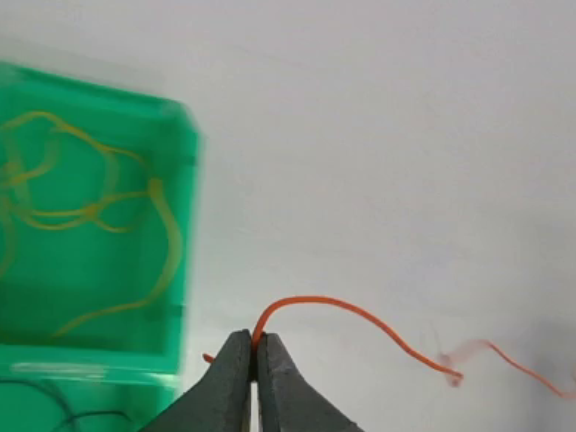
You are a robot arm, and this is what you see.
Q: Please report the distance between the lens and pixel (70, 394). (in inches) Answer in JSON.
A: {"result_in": 14.1}
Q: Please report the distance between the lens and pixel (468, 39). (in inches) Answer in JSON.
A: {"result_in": 21.9}
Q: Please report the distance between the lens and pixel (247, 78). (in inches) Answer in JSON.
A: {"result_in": 17.7}
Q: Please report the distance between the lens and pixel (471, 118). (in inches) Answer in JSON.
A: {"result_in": 21.4}
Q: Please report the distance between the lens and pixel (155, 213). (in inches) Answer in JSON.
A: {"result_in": 14.7}
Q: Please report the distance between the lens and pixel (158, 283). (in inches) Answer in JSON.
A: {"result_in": 13.3}
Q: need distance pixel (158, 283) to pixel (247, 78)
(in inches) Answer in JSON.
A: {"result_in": 7.3}
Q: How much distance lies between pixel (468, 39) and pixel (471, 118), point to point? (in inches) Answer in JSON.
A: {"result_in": 2.9}
